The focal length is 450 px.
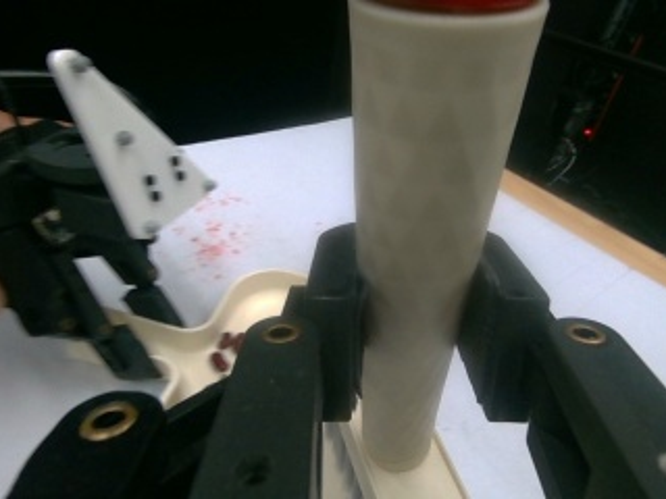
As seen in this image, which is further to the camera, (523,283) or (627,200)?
(627,200)

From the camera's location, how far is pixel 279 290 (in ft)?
1.086

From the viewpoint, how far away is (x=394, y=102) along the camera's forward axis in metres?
0.062

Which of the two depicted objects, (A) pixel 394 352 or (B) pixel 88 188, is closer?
(A) pixel 394 352

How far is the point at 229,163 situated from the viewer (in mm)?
481

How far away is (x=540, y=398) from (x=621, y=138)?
1946mm

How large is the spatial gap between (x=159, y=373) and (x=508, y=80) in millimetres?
248

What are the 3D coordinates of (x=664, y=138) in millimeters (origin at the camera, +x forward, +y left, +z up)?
(1469, -1150, 386)

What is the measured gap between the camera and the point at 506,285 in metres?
0.077

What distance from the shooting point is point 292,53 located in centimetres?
122.7

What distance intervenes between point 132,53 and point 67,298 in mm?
897

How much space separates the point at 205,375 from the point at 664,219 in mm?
1775

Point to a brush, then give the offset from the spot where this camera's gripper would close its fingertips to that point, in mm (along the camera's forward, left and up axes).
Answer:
(440, 188), offset (-44, 2, 18)

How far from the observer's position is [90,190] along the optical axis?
0.625 ft

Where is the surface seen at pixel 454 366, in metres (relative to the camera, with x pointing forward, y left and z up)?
(0.296, -0.082, -0.079)

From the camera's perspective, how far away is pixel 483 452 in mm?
250

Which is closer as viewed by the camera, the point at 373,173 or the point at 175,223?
the point at 373,173

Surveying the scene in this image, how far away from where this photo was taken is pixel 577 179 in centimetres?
180.7
